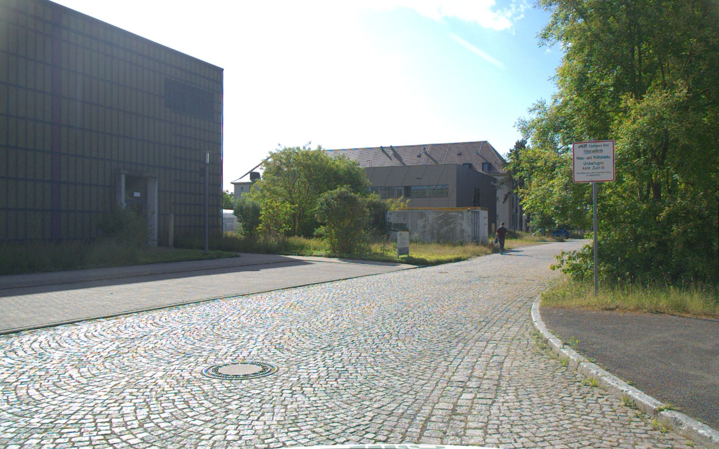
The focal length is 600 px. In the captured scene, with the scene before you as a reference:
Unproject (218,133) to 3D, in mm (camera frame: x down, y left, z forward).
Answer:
(-4982, 8790, 36070)

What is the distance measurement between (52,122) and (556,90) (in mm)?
20904

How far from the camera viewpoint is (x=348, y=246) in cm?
2859

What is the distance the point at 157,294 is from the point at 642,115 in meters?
10.6

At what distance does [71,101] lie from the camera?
26647 mm

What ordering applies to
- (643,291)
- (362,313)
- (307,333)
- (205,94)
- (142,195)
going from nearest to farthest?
(307,333) → (362,313) → (643,291) → (142,195) → (205,94)

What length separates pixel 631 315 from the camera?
9.74 meters

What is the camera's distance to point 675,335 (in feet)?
26.0

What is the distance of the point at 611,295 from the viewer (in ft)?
35.9

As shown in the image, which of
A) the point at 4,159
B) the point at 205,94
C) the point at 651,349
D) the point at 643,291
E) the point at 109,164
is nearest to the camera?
the point at 651,349

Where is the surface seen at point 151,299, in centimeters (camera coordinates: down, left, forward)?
(148, 423, 1194)

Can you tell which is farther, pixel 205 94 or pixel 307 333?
pixel 205 94

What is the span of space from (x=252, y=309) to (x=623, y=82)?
9374mm

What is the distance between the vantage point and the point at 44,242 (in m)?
20.8

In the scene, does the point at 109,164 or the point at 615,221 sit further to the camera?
the point at 109,164

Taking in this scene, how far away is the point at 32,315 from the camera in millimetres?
9792

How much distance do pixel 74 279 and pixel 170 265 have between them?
505 cm

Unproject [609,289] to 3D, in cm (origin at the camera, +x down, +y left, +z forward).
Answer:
(131, -493, 1219)

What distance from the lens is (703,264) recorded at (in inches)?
447

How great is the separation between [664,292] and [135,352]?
866 cm

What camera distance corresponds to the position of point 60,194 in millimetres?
26078

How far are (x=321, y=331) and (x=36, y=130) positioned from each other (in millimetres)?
21599

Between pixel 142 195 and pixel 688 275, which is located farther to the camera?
pixel 142 195
